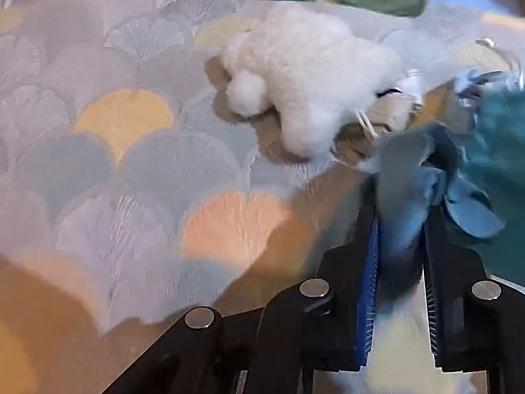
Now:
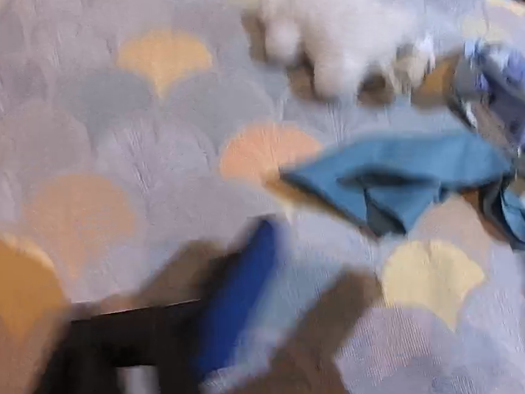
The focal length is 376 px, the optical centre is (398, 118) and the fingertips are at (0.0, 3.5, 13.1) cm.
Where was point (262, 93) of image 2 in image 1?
[227, 154]
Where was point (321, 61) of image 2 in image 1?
[287, 117]
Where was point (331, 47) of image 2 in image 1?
[296, 99]
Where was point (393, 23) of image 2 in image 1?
[368, 63]
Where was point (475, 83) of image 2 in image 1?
[468, 122]
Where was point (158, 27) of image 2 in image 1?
[118, 86]
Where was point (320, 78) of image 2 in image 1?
[287, 136]
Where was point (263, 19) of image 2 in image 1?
[227, 70]
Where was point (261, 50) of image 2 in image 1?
[225, 106]
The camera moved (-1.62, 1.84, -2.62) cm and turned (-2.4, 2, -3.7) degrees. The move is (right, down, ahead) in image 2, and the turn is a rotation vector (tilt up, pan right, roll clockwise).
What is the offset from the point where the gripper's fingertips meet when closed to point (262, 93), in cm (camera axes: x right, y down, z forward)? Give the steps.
Same point in image 1: (227, 154)
Lens distortion: too large to triangulate
Estimated depth ~ 18.7 cm
Right of the camera ~ -7.1 cm
Down from the camera ~ -1.4 cm
From the fingertips = (right, down, depth) - fingertips = (-7.1, -1.4, 18.7) - (0.0, 3.5, 13.1) = (-7.1, -4.9, 5.6) cm
Between the fingers? no
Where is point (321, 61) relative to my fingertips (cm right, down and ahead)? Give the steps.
Same point in image 1: (287, 117)
Lens distortion: small
Corrected for the turn = (287, 117) rotated by (2.4, -2, 3.7) degrees = (273, 93)
Shift in x = 273 - 321 = -48 px
Pixels from centre = 273 - 398 = -125 px
Depth = (focal length * move right - pixels from centre * move ahead) / shift = (376 * (-1.62) - (-125) * (-2.62)) / (-48) = (-609.12 - 327.5) / (-48) = -936.62 / (-48) = 19.5 cm
Right of the camera = (x - centre x) * depth / focal length = (321 - 398) * 19.5 / 376 = -4.0 cm
Down from the camera = (y - centre y) * depth / focal length = (61 - 118) * 19.5 / 376 = -3.0 cm
From the fingertips = (right, down, depth) - fingertips = (-4.0, -3.0, 19.5) - (0.0, 3.5, 13.1) = (-4.0, -6.5, 6.4) cm
Between the fingers? no
